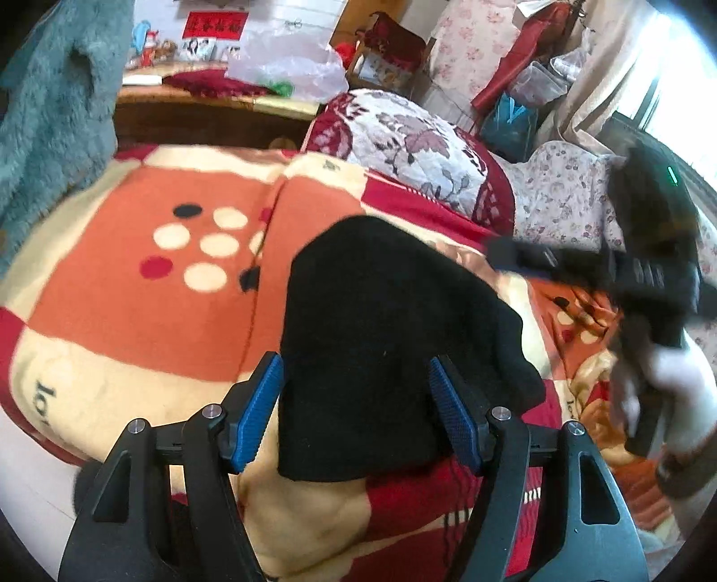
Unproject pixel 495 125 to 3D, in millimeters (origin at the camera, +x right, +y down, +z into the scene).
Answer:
(582, -691, 879)

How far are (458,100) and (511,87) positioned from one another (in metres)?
0.556

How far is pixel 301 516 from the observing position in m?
0.116

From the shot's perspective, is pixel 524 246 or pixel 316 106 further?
pixel 316 106

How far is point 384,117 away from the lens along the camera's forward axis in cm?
51.1

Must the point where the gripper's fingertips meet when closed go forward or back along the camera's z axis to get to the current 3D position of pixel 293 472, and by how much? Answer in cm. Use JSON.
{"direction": "back", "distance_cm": 2.1}

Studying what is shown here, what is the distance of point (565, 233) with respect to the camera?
53.5 cm

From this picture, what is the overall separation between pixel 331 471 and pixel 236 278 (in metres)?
0.165

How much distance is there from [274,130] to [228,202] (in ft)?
1.599

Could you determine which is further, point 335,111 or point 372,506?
point 335,111

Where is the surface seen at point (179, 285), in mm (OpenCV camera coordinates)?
(-139, -5, 188)

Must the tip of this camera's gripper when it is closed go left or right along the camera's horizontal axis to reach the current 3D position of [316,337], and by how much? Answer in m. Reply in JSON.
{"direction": "left", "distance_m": 0.020}

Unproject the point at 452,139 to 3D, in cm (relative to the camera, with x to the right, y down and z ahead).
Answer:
(24.7, -38.6, 58.8)

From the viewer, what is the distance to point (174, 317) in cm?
17.1

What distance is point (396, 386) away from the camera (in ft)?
0.457

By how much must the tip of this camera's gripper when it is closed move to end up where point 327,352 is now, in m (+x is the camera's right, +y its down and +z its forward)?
(-0.014, -0.004, 0.007)

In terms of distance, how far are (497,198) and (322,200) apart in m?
0.462

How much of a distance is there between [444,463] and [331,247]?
0.177m

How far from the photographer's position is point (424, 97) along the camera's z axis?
130.0 cm

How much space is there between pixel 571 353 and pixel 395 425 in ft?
1.370

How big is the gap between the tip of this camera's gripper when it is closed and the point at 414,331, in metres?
0.048

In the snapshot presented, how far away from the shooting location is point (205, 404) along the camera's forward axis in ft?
0.470

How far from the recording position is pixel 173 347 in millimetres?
157

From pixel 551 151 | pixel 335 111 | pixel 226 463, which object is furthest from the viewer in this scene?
pixel 551 151

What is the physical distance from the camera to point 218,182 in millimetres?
281

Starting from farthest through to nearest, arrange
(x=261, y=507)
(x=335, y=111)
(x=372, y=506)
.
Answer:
(x=335, y=111) > (x=372, y=506) > (x=261, y=507)

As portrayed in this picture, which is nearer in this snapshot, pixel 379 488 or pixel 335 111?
pixel 379 488
